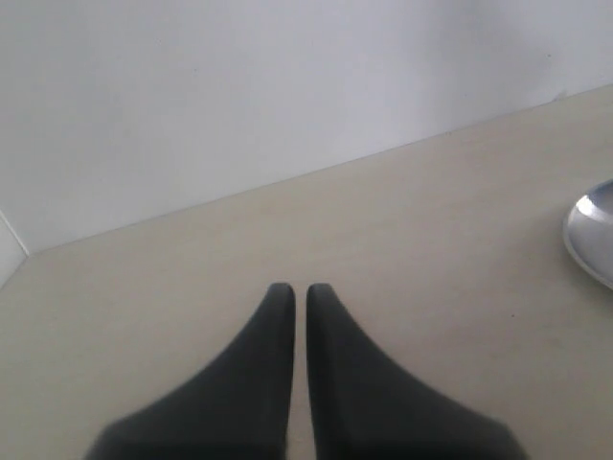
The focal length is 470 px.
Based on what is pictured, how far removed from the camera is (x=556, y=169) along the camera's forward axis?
0.526 m

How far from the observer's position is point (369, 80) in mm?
635

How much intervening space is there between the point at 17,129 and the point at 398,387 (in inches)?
27.15

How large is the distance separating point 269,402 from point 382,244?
43.8 cm

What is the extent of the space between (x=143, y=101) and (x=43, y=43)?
0.416ft

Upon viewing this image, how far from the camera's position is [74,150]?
646 millimetres

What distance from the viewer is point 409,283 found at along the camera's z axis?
429 millimetres

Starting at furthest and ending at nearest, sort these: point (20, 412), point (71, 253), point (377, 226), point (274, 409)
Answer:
point (71, 253)
point (377, 226)
point (20, 412)
point (274, 409)

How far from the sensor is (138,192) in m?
0.687

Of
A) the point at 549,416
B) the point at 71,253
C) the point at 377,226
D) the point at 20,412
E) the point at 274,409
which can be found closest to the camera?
the point at 274,409

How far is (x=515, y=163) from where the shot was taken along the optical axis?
561 millimetres

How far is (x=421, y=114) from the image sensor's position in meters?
0.669

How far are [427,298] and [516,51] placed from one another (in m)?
0.407

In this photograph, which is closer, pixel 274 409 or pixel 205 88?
pixel 274 409

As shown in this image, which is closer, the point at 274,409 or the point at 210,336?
the point at 274,409

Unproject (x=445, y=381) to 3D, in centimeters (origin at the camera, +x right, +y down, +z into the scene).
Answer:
(9.8, 12.0, 32.9)

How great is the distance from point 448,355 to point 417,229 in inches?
6.83

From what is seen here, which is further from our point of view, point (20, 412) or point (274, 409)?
point (20, 412)

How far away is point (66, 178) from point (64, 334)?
9.66 inches

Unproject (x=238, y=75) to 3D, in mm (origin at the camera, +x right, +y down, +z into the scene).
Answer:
(-85, -173, 613)

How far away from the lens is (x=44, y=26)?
0.562 meters

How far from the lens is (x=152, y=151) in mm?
656

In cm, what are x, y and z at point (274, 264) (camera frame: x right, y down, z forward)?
(-3.3, 6.2, 51.7)
